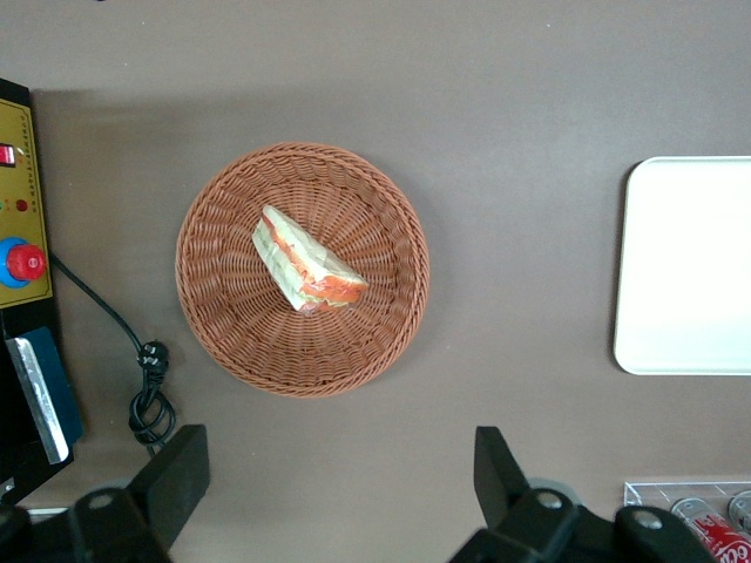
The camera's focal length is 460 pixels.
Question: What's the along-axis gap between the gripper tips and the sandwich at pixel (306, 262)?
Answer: Approx. 0.301 meters.

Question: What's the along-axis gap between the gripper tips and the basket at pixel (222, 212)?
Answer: Approx. 0.391 meters.

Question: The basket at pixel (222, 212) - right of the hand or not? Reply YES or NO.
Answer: NO.

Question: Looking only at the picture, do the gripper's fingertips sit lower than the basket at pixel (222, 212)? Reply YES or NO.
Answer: YES.

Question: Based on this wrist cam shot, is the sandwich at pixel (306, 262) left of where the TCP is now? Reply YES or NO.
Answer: YES.

